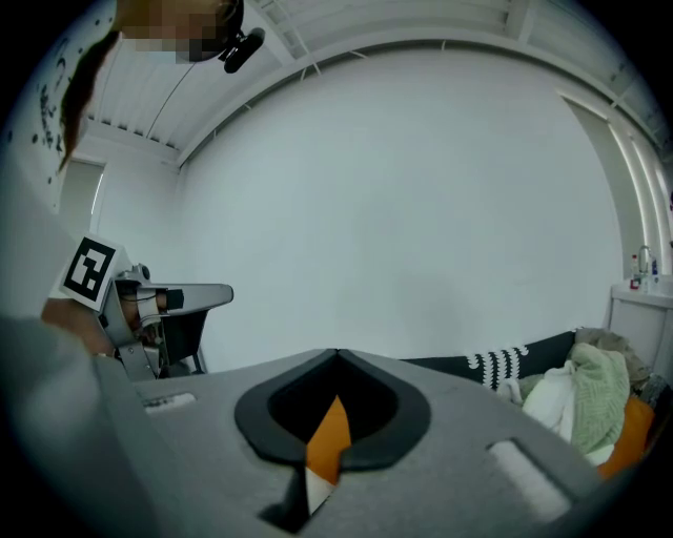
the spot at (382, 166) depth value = 650 mm
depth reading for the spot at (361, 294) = 682 mm
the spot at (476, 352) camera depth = 496 mm
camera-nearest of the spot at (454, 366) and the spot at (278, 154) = the spot at (454, 366)
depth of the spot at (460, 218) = 541 mm
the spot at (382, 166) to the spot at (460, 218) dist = 413 mm
